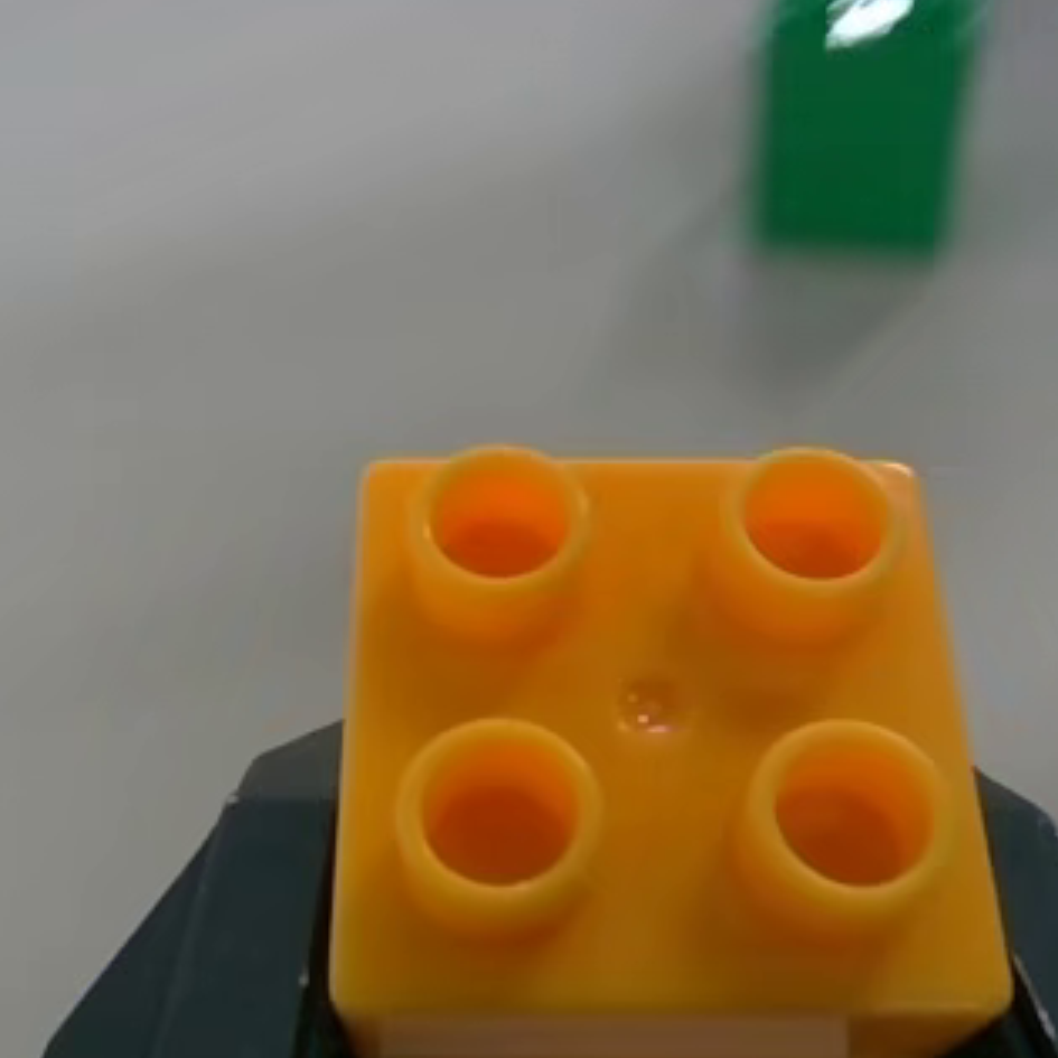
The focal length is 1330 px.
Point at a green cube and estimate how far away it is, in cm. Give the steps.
Position in the image: (881, 5)
Edge pixels: (762, 54), (964, 92)
Apparent size = √((964 − 762)² + (92 − 54)²) = 206 px
Actual size ≈ 3.2 cm
Distance = focal length × actual size ÷ apparent size = 1330 × 3.2 ÷ 206 = 20.7 cm
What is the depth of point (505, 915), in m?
0.065
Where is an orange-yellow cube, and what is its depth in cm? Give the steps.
Position in the image: (663, 888)
Edge pixels: (340, 794), (975, 794)
Apparent size = 975 − 340 = 635 px
Actual size ≈ 3.4 cm
Distance = focal length × actual size ÷ apparent size = 1330 × 3.4 ÷ 635 = 7.1 cm
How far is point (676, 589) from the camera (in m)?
0.077
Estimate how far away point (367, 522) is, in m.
0.080
